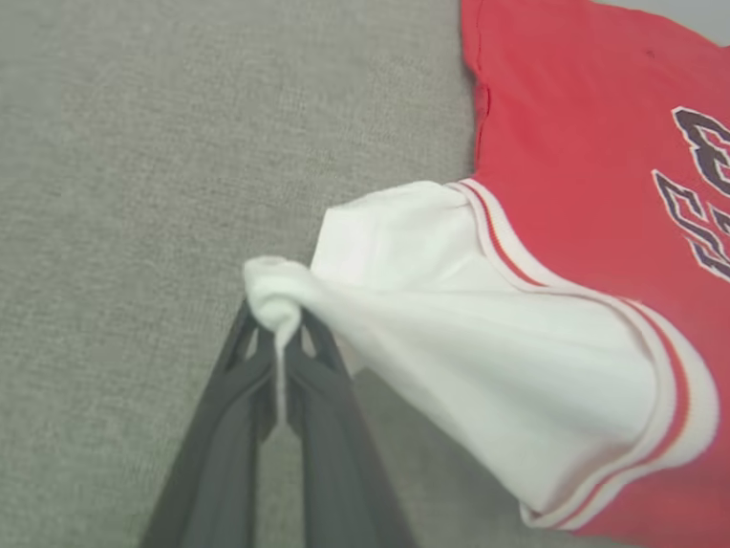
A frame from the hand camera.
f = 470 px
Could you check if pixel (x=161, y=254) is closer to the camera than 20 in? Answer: yep
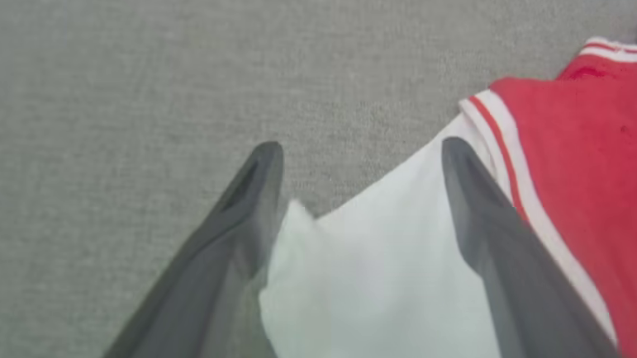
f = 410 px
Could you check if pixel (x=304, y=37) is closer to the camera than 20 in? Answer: yep
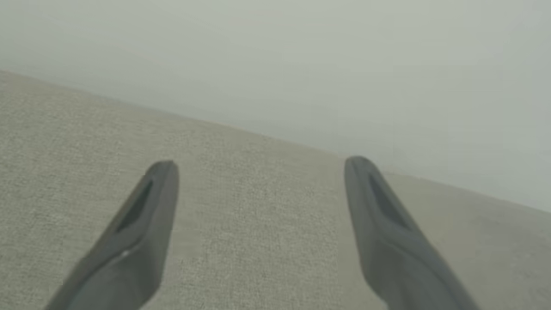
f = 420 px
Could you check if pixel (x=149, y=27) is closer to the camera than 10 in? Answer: nope
